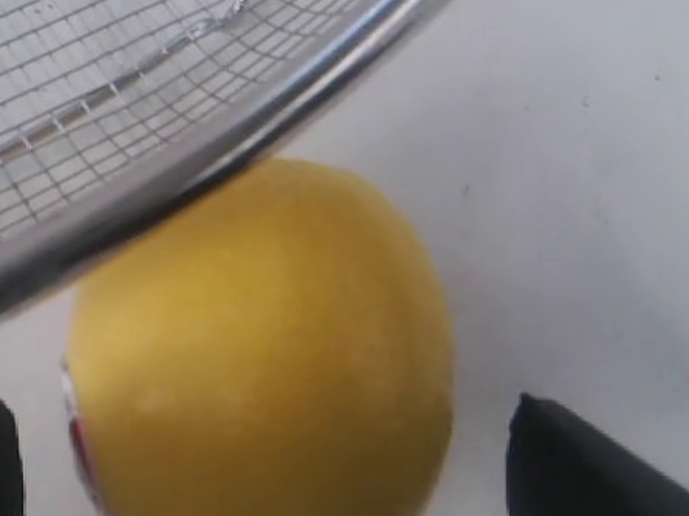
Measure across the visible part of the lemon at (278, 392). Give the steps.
Real span ≈ 5.6 cm
Endpoints: (99, 503), (441, 293)
Apparent span = √((441 - 99)² + (503 - 293)²) = 401 px
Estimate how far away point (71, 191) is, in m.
0.15
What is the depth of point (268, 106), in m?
0.09
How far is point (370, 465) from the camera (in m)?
0.10
